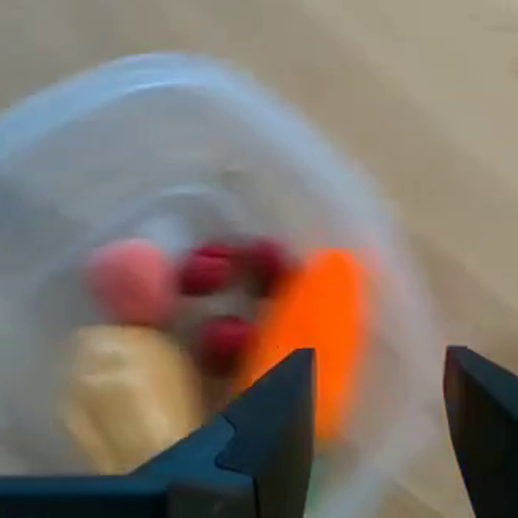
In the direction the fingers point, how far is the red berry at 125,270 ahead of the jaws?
0.081 m.

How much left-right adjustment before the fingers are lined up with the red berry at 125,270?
Left: 0.086 m.

